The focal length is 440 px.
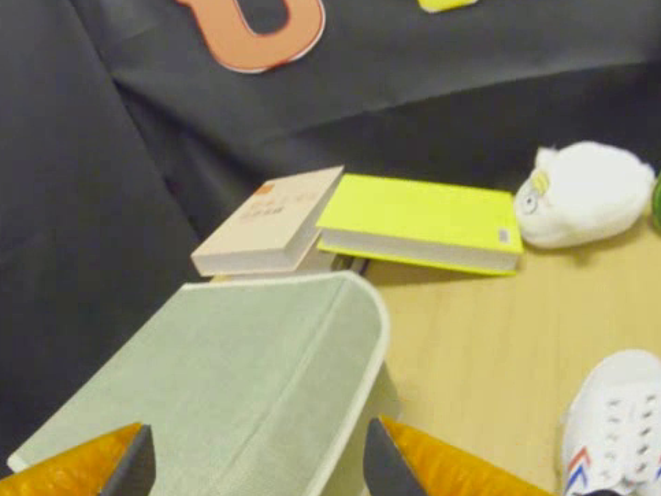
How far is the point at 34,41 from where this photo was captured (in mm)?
808

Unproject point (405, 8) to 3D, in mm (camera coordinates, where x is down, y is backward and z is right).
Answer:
(-494, -685, 155)

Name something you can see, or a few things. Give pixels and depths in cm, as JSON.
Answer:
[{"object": "wooden table", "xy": [471, 347], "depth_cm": 44.4}, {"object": "white plush toy", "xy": [585, 193], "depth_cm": 48.2}, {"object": "yellow-green book", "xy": [423, 221], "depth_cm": 56.2}, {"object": "pale green fabric storage box", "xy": [231, 414], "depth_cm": 24.0}, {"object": "beige book", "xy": [270, 225], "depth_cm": 60.7}]

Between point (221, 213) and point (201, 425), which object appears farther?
point (221, 213)

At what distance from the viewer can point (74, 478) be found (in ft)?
0.297

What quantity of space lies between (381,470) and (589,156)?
0.525 m

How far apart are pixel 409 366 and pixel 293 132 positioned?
64.2 cm

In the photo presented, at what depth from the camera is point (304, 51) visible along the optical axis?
2.635 feet

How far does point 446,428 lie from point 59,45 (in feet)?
4.003

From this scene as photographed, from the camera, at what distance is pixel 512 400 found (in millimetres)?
361

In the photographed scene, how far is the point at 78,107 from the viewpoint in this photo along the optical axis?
91.0 centimetres

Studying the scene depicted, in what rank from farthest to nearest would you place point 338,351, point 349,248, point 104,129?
1. point 104,129
2. point 349,248
3. point 338,351

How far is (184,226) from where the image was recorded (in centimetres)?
111.6

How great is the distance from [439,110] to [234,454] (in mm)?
740

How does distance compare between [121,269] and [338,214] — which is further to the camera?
[121,269]

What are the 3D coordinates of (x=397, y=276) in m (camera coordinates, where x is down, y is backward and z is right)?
(0.044, -0.610, 0.094)

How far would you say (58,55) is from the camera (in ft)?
2.818

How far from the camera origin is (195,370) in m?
0.293
